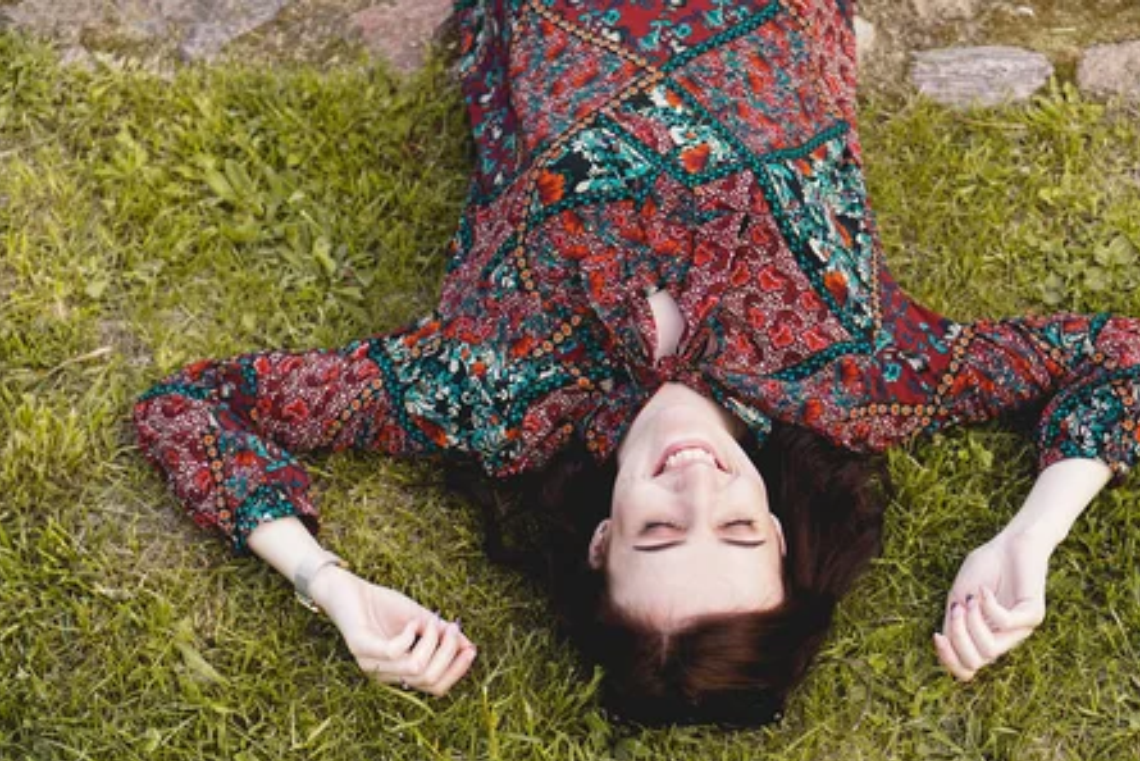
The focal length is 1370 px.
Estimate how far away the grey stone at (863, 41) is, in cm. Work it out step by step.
Endpoints: (858, 15), (862, 62)
Actual span ≈ 16.4 cm
Span in pixels = √((862 - 858)² + (62 - 15)²) = 47 px
Distance from the camera = focal length · actual span / span in pixels = 1370 · 16.4 / 47 = 478.0 cm
